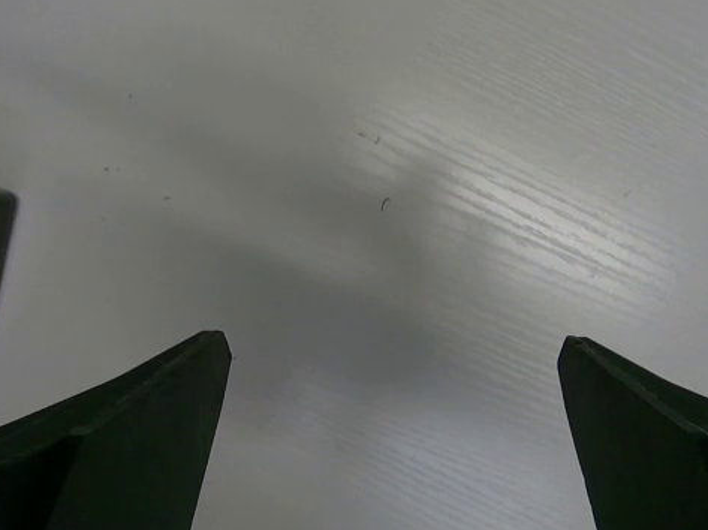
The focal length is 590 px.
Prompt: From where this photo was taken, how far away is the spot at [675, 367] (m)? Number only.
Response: 0.241

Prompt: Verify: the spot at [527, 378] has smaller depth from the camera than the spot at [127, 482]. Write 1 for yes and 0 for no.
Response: 0

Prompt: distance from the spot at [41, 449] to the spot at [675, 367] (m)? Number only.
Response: 0.241

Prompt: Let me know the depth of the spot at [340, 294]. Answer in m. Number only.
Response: 0.251

